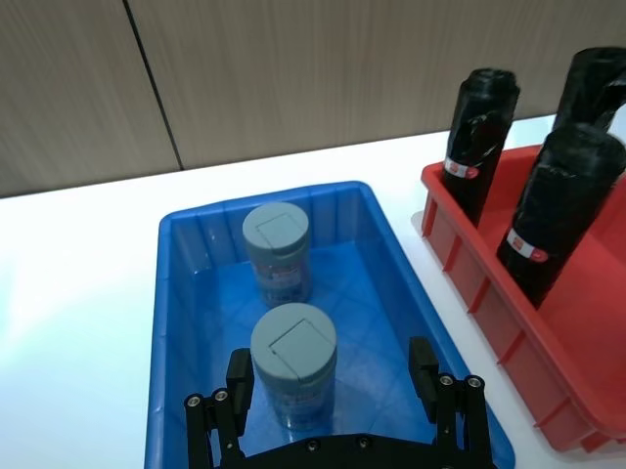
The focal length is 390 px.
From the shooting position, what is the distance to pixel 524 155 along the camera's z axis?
0.36 m

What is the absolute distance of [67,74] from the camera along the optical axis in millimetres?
366

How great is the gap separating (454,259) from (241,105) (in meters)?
0.28

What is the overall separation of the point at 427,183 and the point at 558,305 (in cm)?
14.9

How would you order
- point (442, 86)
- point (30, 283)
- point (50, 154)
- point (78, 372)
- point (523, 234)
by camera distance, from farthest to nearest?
point (442, 86), point (50, 154), point (30, 283), point (78, 372), point (523, 234)

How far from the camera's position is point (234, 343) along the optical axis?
296 mm

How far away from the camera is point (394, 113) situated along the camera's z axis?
48.8cm

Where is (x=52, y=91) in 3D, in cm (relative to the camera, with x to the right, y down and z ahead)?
(-25.7, -13.6, 37.3)

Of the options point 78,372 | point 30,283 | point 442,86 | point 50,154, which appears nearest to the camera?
point 78,372

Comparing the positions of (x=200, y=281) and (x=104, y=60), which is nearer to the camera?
(x=200, y=281)

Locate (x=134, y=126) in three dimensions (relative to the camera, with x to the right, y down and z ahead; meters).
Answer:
(-0.196, -0.113, 0.417)

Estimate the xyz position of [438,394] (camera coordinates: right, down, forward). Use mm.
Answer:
(48, 63, 148)

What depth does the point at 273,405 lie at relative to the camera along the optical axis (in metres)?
0.23

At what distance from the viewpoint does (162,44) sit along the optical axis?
369 millimetres

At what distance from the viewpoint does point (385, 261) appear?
0.946ft

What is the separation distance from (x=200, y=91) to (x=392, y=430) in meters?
0.36

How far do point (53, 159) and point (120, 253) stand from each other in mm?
149

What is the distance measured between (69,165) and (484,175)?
16.87 inches

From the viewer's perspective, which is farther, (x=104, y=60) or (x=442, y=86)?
(x=442, y=86)

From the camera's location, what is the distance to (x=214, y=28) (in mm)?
372

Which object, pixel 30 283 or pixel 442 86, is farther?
pixel 442 86

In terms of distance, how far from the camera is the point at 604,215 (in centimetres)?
35.2

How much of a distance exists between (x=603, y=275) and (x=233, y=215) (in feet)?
1.07
